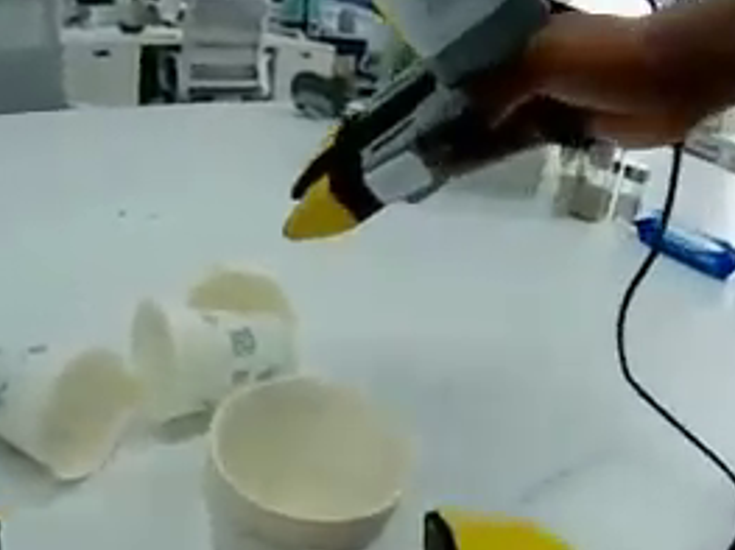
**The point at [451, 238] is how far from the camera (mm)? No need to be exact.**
707 millimeters

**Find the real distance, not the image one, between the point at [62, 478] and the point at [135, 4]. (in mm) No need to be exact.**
4015 millimeters

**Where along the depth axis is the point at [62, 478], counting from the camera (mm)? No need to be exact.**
275 millimeters

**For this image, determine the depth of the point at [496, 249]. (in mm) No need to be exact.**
697 millimeters

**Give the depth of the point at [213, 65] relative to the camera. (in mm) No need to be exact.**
2984 millimeters

